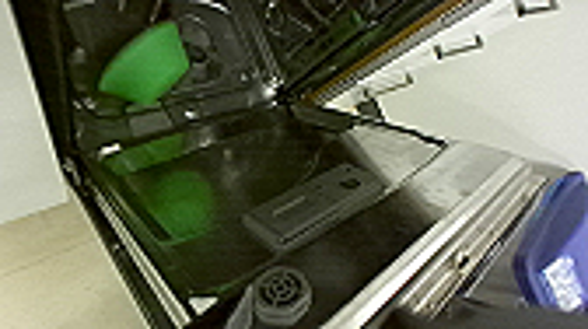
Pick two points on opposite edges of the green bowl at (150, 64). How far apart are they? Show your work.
Physical span: about 20.2 cm
Edges: (116, 92), (181, 40)
Span in the image = sqrt((181 - 116)^2 + (92 - 40)^2) = 83 px
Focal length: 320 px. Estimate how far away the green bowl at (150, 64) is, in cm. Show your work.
Distance = focal length * physical span / span in the image = 320 * 20.2 / 83 = 77.9 cm
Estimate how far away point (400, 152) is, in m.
0.556
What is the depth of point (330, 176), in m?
0.478
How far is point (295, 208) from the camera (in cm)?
41.6
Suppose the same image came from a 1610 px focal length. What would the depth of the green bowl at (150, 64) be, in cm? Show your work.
Distance = focal length * physical span / span in the image = 1610 * 20.2 / 83 = 391.8 cm
